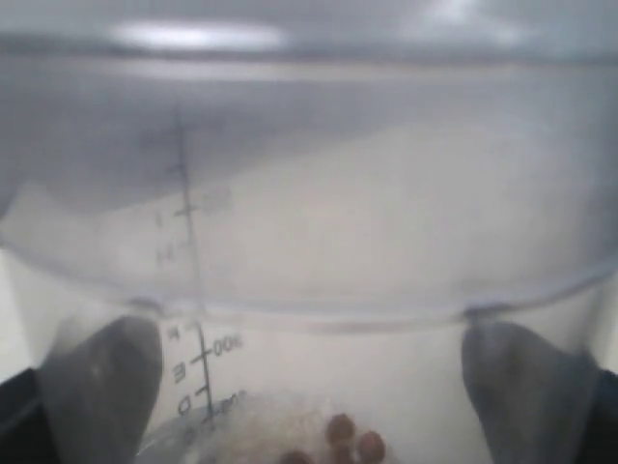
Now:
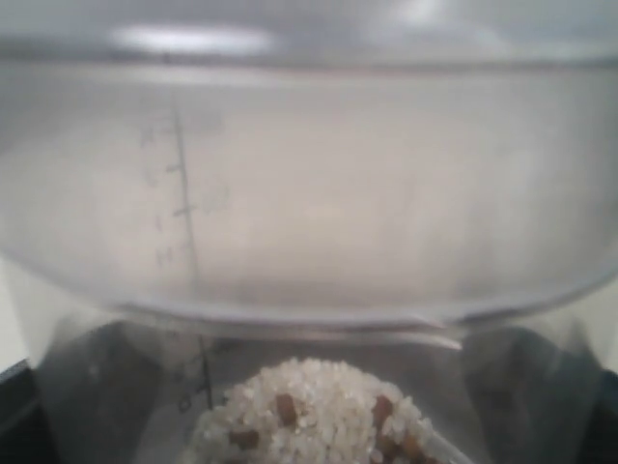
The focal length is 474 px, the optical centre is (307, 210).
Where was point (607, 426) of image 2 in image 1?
on the gripper
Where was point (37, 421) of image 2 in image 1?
on the gripper
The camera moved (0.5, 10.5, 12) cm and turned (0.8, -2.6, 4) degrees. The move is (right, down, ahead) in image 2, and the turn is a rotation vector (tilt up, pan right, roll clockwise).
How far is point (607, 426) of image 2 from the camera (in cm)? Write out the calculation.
Match in image 1: it moves with the camera, so can't triangulate
Depth by eye ≈ 6.6 cm
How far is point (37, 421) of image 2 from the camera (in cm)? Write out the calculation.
Match in image 1: it moves with the camera, so can't triangulate
Depth by eye ≈ 7.0 cm
